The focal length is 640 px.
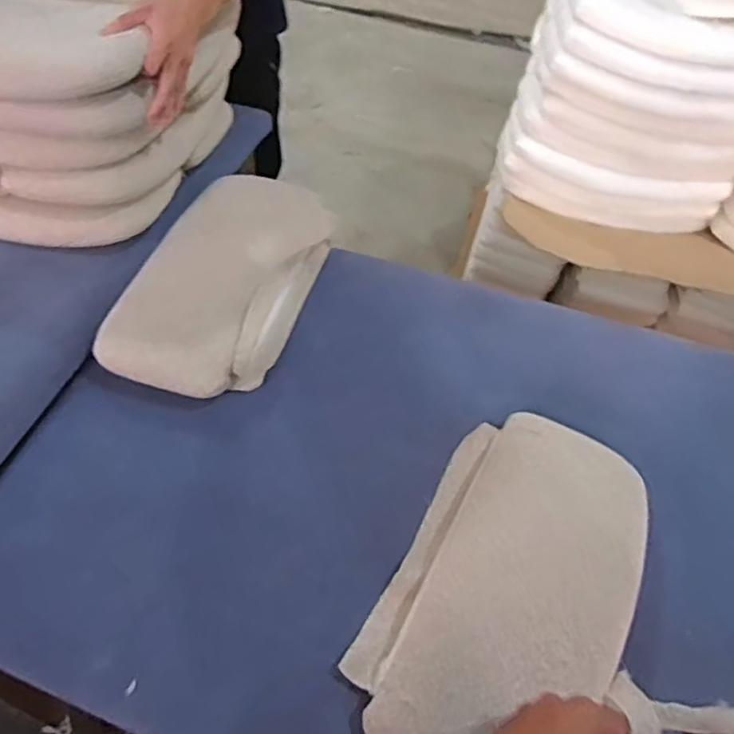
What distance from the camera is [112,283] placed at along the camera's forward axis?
0.97 m

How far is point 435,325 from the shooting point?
95.6cm

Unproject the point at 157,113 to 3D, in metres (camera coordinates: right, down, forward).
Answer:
(-0.287, -0.347, 0.874)

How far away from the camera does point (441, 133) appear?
2483mm

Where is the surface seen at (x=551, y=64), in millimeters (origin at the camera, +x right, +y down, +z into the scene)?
(340, -558, 1175)

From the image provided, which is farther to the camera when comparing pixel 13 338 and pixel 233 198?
pixel 233 198

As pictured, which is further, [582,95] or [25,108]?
[582,95]

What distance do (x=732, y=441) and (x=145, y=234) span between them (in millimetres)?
923

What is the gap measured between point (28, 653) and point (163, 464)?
0.25m

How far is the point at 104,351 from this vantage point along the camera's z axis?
846 mm

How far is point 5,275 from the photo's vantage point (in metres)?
0.92

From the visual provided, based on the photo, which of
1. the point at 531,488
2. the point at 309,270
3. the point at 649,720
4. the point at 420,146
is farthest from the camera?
the point at 420,146

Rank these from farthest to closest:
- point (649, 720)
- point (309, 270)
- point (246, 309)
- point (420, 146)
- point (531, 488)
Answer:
1. point (420, 146)
2. point (309, 270)
3. point (246, 309)
4. point (531, 488)
5. point (649, 720)

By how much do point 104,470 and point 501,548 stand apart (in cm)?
48.9

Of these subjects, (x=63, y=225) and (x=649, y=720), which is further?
(x=63, y=225)

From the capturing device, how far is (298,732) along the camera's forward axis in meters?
0.65

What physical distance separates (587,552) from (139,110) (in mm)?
818

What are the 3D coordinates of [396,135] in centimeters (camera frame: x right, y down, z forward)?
(11.4, -90.8, 249.8)

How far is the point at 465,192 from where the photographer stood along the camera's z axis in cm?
247.6

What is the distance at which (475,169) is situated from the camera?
98.02 inches

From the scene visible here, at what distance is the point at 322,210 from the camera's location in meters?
1.06

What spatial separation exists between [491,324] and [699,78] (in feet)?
2.10

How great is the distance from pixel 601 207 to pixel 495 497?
859 millimetres
